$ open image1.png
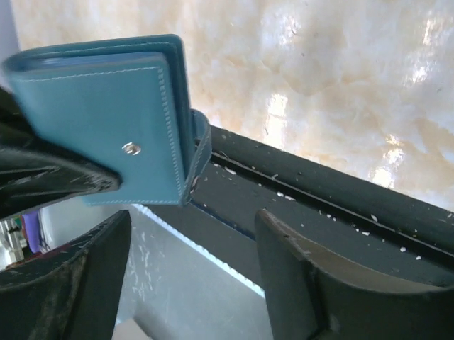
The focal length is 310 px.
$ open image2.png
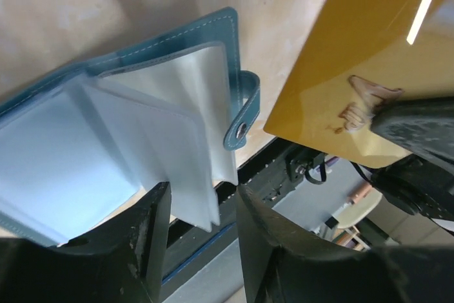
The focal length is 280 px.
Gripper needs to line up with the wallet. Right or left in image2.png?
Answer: Left
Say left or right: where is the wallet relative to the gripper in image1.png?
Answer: Left
